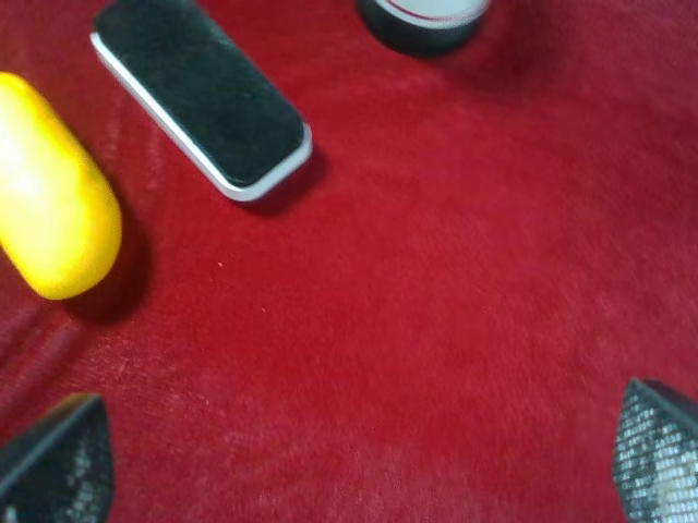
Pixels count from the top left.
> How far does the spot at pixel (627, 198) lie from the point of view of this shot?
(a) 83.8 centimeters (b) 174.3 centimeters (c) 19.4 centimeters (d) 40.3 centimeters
d
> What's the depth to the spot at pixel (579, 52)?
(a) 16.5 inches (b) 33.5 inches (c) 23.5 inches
a
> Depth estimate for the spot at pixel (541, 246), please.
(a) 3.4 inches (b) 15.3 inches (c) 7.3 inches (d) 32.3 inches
b
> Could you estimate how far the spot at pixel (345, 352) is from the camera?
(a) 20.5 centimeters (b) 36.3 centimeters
b
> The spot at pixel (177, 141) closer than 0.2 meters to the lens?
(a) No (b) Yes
a
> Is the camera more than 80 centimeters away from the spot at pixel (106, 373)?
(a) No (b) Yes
a
